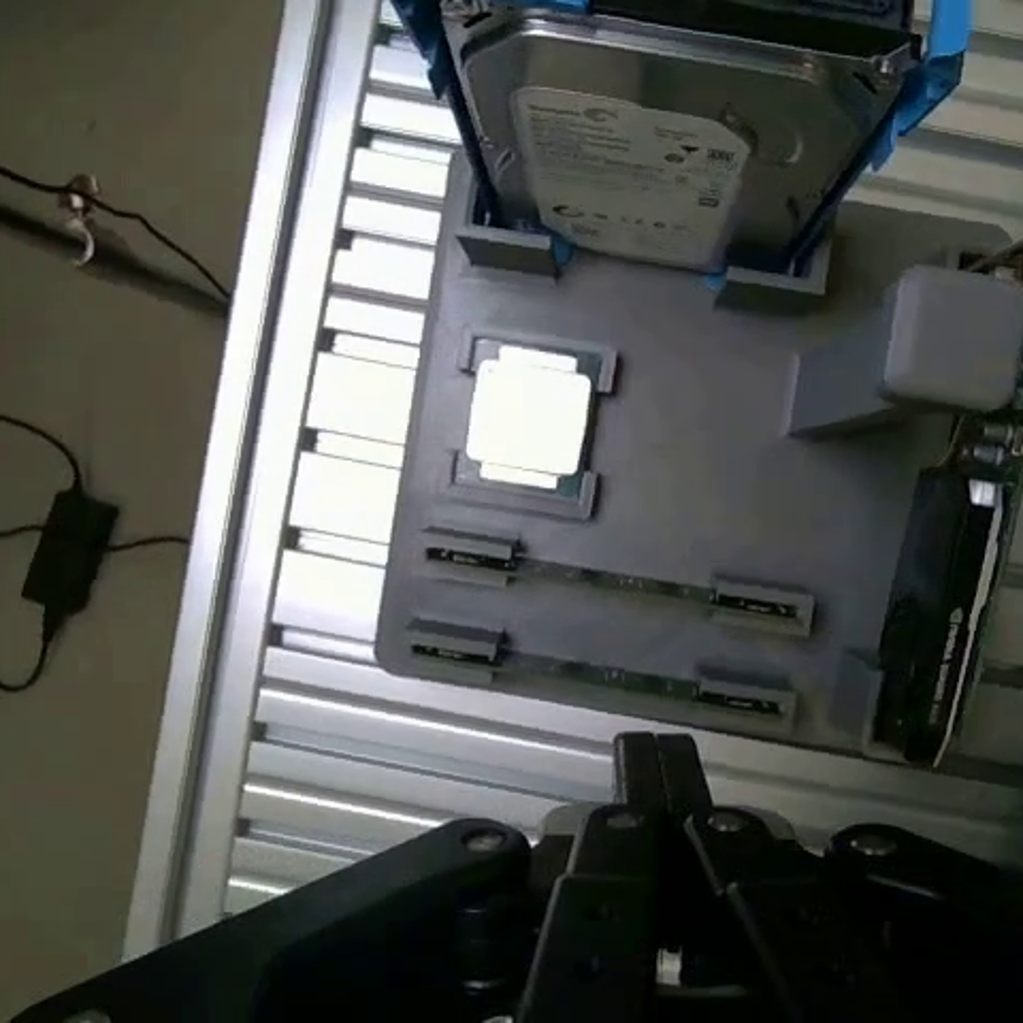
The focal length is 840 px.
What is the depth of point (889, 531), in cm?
31.9
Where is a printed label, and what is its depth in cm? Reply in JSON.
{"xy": [640, 182], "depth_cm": 24.0}
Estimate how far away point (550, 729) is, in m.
0.335
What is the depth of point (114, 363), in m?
1.194
